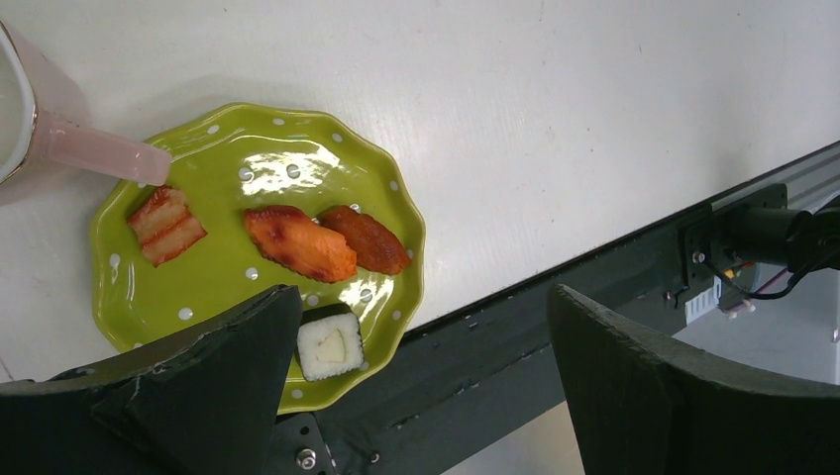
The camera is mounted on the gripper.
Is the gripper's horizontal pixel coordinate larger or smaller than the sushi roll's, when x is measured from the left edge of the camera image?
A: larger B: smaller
A
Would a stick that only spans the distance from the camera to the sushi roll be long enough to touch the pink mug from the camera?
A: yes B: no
A
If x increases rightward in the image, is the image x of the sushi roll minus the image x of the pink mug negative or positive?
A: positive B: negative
A
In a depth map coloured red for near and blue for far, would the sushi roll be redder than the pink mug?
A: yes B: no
B
